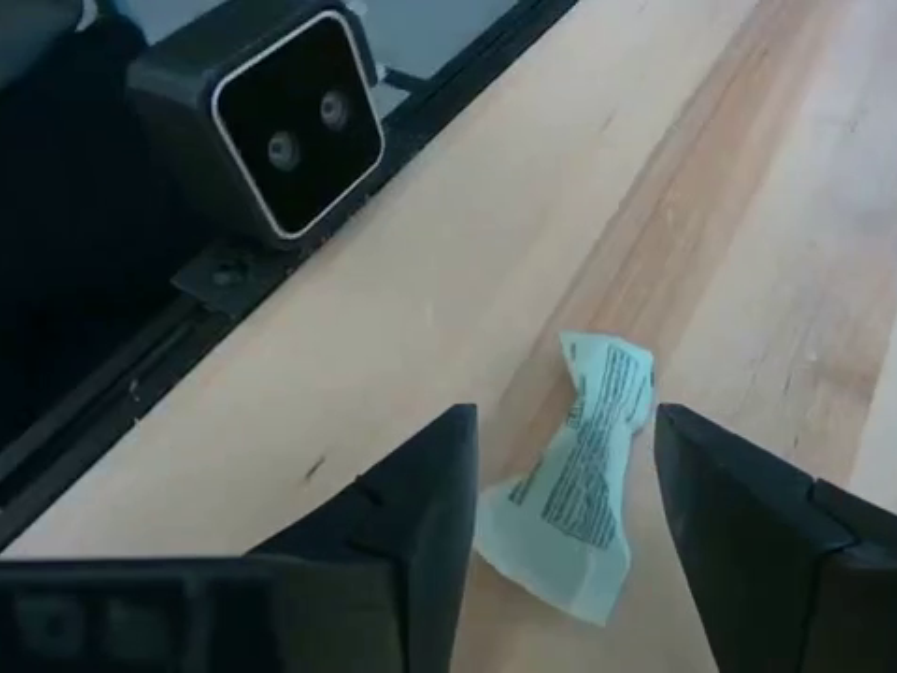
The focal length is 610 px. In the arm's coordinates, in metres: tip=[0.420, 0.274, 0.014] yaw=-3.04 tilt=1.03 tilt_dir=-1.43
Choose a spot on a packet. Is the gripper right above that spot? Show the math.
Packet: pixel (582, 475)
Spot straight below the gripper: (580, 457)
Error right in the picture ≈ 0.001 m
Error up in the picture ≈ -0.003 m
Picture right, in the arm's axes = (cos(yaw), sin(yaw)) = (cos(-3.04), sin(-3.04)) = (-0.995, -0.101)
Picture up, in the arm's axes = (-sin(yaw), cos(yaw)) = (0.101, -0.995)
Move = error right × picture right + error up × picture up = 0.001 × (-0.995, -0.101) + (-0.003) × (0.101, -0.995) = (-0.001, 0.003) m
Target = tip + move = (0.420, 0.274) + (-0.001, 0.003) = (0.419, 0.277) m
Length of the move = √((-0.001)² + 0.003²) = 0.003 m
Lined up (within 0.02 m)? 0.003 < 0.02, so yes
